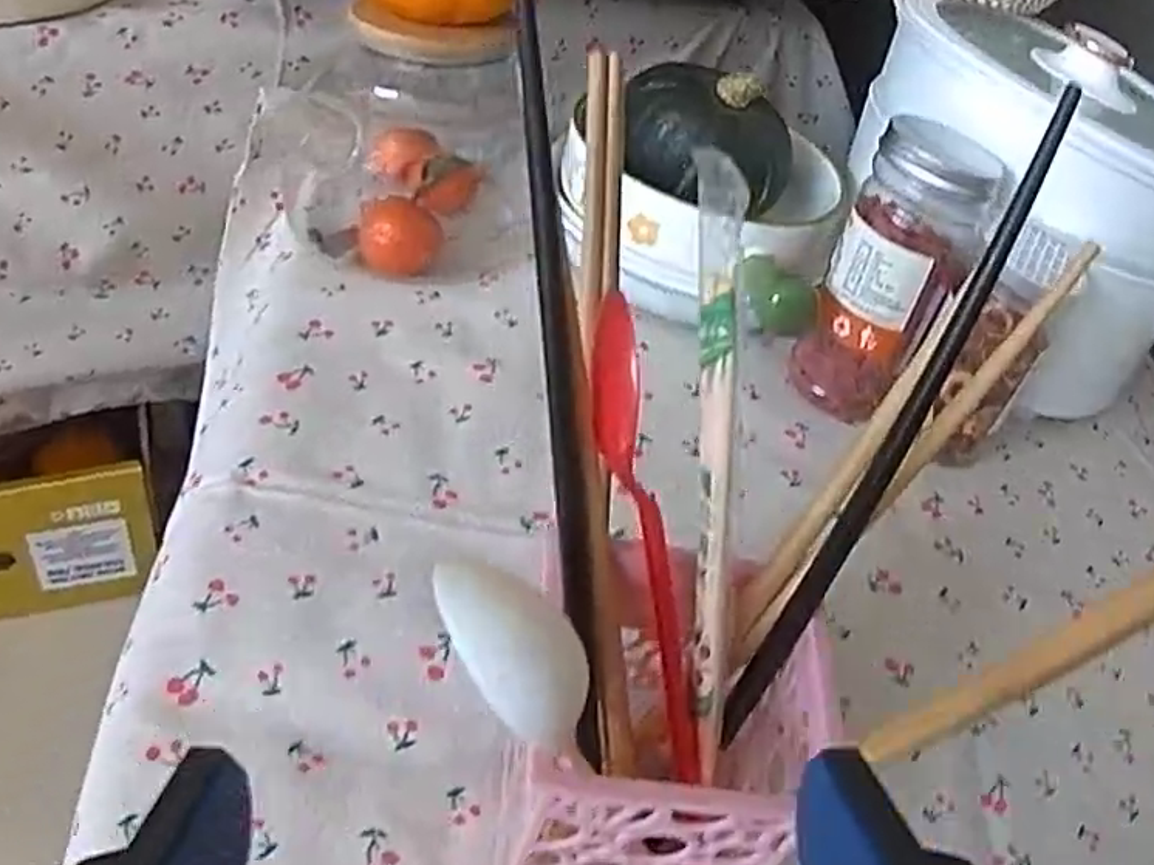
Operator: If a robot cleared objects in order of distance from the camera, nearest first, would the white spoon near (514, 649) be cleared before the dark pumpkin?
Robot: yes
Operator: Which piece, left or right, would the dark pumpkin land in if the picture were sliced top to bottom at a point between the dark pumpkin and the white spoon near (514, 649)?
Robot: right
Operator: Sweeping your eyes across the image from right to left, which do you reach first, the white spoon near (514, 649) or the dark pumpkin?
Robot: the dark pumpkin
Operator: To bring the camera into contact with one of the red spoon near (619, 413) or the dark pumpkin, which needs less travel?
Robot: the red spoon
